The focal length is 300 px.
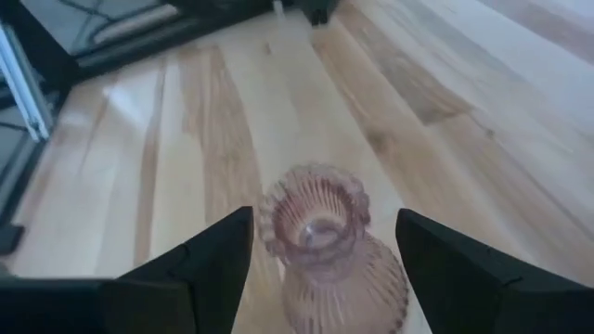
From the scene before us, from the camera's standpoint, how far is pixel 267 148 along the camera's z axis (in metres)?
0.250

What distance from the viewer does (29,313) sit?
0.115 ft

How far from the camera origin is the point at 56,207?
0.878 feet

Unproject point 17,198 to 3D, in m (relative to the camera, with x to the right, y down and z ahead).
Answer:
(-0.271, 0.028, 0.288)

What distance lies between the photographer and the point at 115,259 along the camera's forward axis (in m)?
0.218

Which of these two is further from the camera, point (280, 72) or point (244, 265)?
point (280, 72)

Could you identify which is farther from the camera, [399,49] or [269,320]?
[399,49]

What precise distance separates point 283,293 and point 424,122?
0.517 feet

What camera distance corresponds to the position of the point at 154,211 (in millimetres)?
237

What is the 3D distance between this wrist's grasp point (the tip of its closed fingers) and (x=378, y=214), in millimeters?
91

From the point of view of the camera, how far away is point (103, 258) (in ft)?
0.724

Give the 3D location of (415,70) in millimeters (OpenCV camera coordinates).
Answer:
(103, -87, 266)

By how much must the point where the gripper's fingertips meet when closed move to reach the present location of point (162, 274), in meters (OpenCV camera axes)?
(-0.038, 0.003, -0.048)

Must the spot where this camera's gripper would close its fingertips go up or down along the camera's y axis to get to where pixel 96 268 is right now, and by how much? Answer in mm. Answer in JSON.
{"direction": "down", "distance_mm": 53}

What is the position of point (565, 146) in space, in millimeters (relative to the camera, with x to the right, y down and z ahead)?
(168, -14, 188)

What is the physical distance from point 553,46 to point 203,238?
1.008 ft

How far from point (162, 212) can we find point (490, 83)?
275 millimetres

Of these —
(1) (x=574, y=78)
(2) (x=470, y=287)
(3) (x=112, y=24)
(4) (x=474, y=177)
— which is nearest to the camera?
(2) (x=470, y=287)

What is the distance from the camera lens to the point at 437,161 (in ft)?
0.667

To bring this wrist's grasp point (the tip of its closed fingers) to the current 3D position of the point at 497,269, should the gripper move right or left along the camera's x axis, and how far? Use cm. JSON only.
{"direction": "right", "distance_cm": 3.1}

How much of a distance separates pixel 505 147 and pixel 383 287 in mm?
125

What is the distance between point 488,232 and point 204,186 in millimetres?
196

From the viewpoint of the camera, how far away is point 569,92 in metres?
0.212

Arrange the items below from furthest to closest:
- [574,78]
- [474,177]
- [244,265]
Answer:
[574,78] → [474,177] → [244,265]

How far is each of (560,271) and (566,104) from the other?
0.125 m

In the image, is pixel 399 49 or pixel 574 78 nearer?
pixel 574 78

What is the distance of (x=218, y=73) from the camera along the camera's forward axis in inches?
13.47
